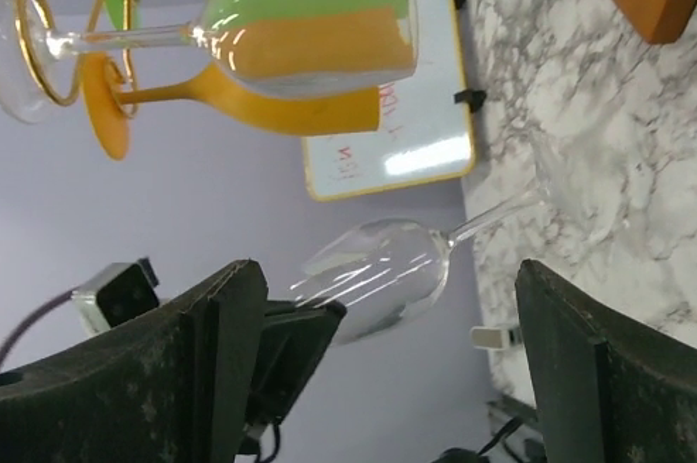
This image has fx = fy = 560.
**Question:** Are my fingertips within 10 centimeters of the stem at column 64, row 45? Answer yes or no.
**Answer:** no

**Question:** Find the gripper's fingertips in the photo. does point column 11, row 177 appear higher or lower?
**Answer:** higher

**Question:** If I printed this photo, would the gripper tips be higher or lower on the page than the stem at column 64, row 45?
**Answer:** lower

